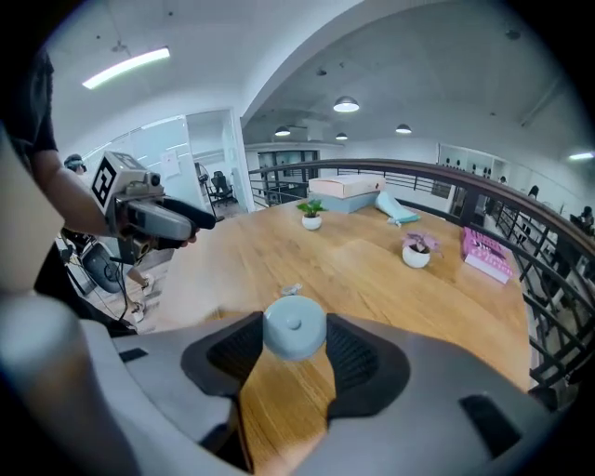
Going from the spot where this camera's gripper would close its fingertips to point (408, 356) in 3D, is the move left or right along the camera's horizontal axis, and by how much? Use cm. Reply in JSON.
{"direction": "right", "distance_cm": 5.3}

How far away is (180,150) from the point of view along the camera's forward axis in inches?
72.00

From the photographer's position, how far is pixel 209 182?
161.18 inches

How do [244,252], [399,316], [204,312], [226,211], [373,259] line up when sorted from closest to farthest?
[399,316] < [204,312] < [373,259] < [244,252] < [226,211]

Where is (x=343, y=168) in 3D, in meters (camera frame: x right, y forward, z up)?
(0.358, 0.980, 0.582)

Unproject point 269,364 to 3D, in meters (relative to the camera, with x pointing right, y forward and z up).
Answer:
(-0.035, 0.143, -0.153)

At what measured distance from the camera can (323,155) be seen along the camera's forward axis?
5.98 m

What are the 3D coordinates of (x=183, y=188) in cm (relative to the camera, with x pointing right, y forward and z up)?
(-213.5, 211.7, 104.9)

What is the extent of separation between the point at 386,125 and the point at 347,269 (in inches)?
244.30

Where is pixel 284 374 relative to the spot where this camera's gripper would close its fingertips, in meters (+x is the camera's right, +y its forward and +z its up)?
(-0.009, 0.027, -0.104)

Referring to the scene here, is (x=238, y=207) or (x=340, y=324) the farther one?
(x=238, y=207)

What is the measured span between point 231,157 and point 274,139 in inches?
99.44

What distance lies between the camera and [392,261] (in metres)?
0.28

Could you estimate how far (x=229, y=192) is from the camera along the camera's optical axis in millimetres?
4225

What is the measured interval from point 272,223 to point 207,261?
0.27 metres

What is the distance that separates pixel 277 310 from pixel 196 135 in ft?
18.61

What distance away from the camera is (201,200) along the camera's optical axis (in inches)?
94.54

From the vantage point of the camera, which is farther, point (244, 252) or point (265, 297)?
point (244, 252)

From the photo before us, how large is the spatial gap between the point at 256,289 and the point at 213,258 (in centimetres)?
18.7

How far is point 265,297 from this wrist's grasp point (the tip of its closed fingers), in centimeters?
14.6

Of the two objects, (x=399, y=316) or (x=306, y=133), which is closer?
(x=399, y=316)

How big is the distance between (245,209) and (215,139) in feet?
9.88

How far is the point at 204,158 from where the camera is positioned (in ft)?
12.50

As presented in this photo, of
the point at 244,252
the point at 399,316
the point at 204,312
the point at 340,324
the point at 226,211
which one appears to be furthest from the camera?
the point at 226,211

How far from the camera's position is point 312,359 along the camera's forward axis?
0.481 ft

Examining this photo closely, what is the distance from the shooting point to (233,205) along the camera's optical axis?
4.20 meters

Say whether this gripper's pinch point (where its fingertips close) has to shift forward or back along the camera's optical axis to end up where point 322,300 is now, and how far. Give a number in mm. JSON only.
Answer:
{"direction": "forward", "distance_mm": 118}
